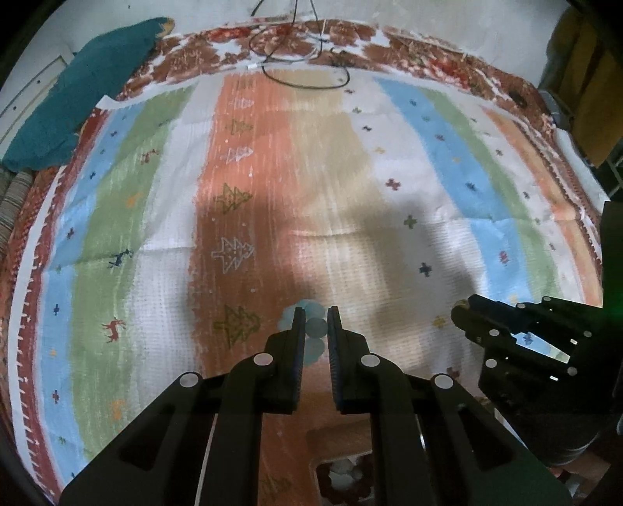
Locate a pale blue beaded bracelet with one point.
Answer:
(316, 329)

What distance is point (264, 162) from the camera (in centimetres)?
26.6

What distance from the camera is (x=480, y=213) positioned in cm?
26.9

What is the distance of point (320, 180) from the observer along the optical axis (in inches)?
10.40

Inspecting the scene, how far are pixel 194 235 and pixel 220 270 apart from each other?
49 millimetres

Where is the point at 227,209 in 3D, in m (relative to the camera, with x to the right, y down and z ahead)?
(-0.091, -0.049, 0.234)

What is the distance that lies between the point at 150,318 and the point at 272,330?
0.117 meters

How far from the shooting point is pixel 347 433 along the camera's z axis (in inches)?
6.11

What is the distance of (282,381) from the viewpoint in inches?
2.79

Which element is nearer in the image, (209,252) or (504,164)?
(209,252)

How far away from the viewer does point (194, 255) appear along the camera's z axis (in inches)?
8.20

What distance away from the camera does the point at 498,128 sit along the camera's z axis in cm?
41.9

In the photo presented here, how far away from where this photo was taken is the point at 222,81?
0.350 m

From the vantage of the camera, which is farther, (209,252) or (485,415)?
(209,252)

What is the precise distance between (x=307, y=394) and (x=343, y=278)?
10.8 centimetres

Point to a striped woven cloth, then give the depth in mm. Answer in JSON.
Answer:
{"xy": [351, 187], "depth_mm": 263}

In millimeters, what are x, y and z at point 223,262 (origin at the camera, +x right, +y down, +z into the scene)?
(-85, 5, 210)

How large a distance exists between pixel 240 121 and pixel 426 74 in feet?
1.842

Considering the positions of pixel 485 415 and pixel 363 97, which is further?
pixel 363 97
